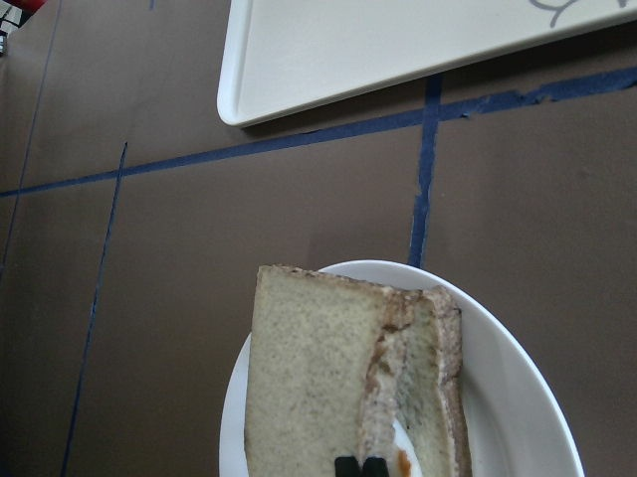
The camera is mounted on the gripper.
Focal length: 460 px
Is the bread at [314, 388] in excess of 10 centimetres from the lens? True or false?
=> True.
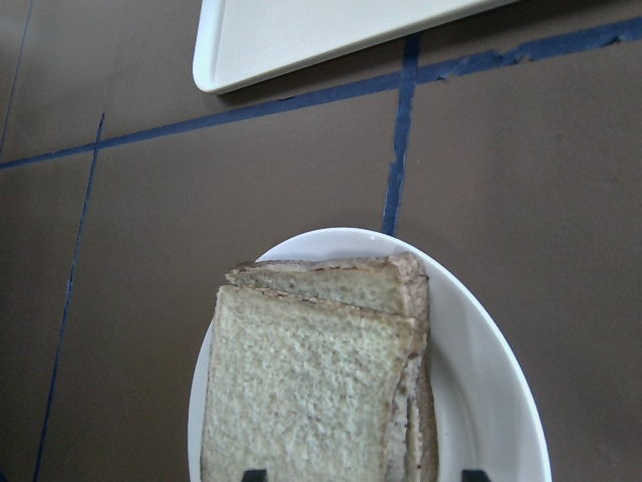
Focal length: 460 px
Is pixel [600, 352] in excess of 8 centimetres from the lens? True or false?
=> True.
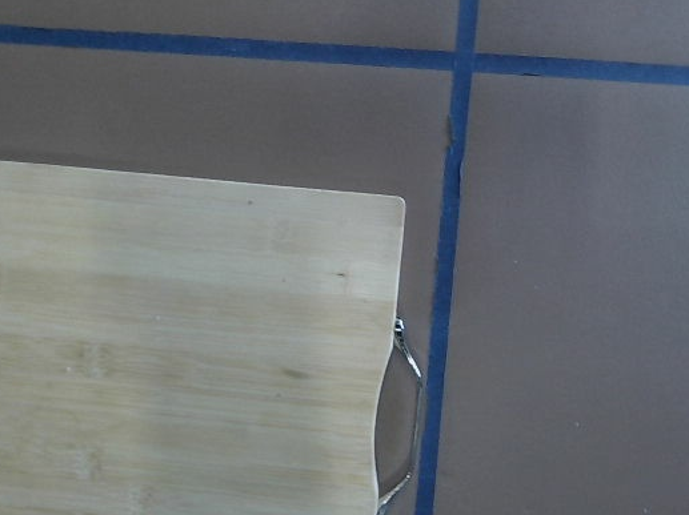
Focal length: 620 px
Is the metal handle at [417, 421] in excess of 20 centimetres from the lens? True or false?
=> True.
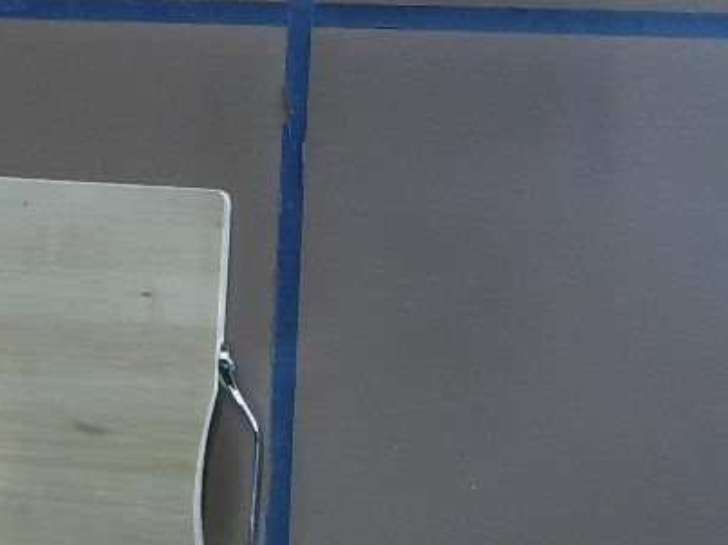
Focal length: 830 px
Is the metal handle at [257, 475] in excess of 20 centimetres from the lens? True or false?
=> True.
